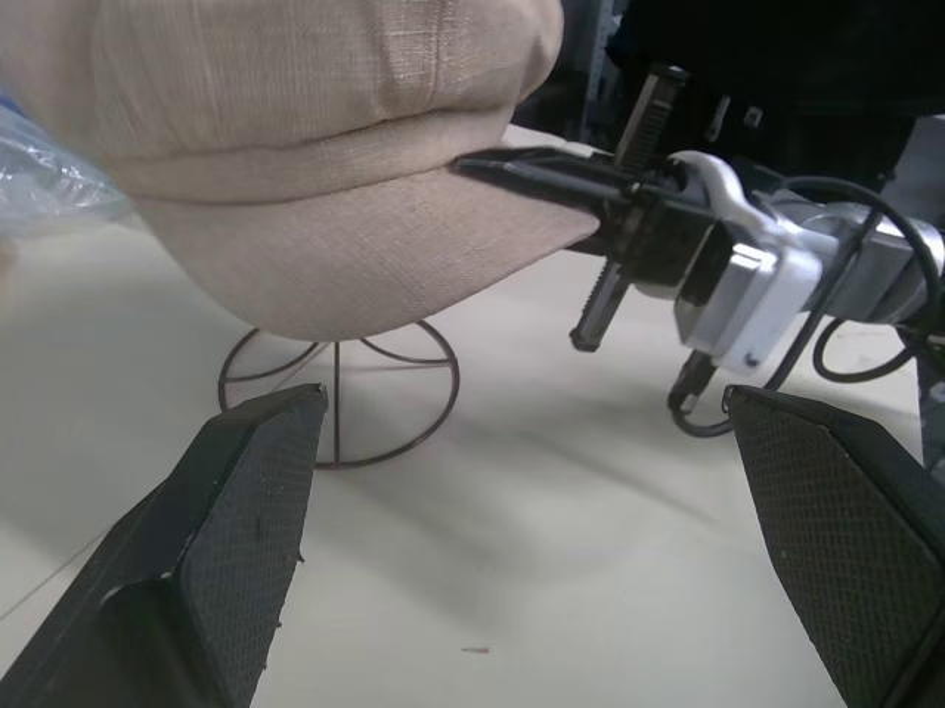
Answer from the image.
Measure longest side of the brim.
1) 11.7 inches
2) 5.6 inches
3) 24.2 inches
4) 2.7 inches
Answer: 2
i wonder if the brim is wider than 0.8 inches
1) No
2) Yes
Answer: 2
